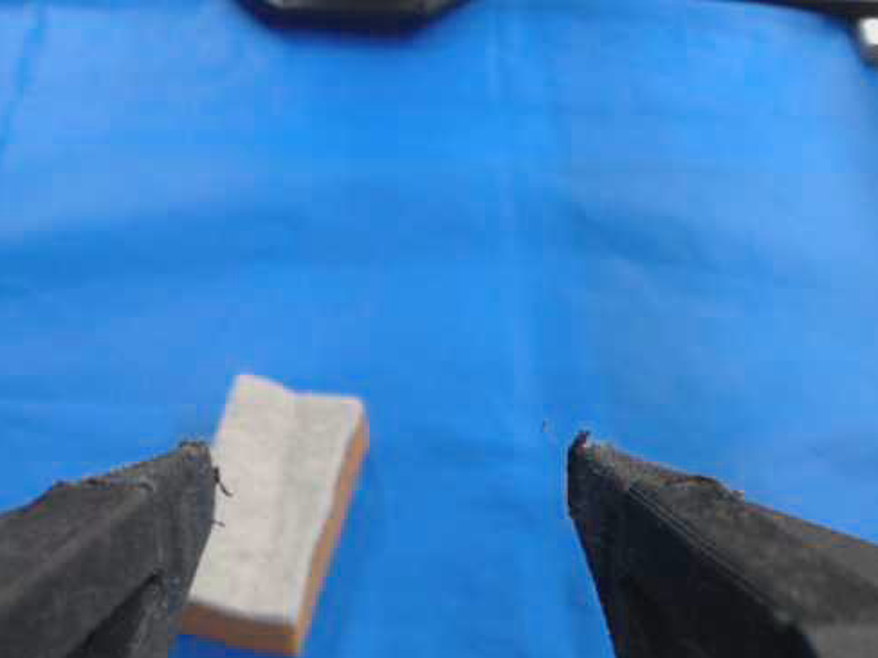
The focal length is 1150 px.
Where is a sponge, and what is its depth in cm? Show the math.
Position in the image: (273, 511)
Endpoints: (232, 645), (304, 394)
Size in pixels = sqrt((304 - 232)**2 + (645 - 394)**2) = 261 px
True size ~ 10.3 cm
Distance from the camera = focal length * true size / size in pixels = 1150 * 10.3 / 261 = 45.4 cm
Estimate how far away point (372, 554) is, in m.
0.45
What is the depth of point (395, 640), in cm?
42.6
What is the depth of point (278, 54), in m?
0.67
